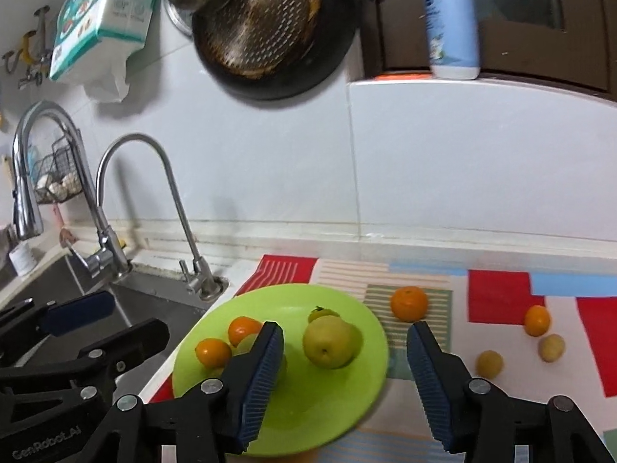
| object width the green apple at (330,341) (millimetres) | 52 |
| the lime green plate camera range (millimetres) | 236 |
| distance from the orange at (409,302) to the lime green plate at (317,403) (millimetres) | 142 |
